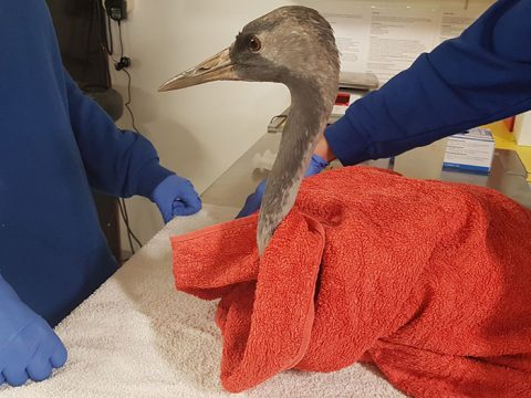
Now find how far the crane bird @ column 308, row 85 is from the blue glove @ column 261, row 186. (Unit: inches) Format: JSON
=> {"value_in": 14.3}
Say whether the blue glove @ column 261, row 186 is located less than 99 inches from the camera that shot this. Format: JSON
=> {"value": true}
Find the distance between the crane bird and the camera. (Unit: inches) Format: JSON
=> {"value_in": 46.1}
what's the real distance pixel column 409, row 252 to pixel column 263, row 67
(Unit: inches) Format: JSON
=> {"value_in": 13.2}
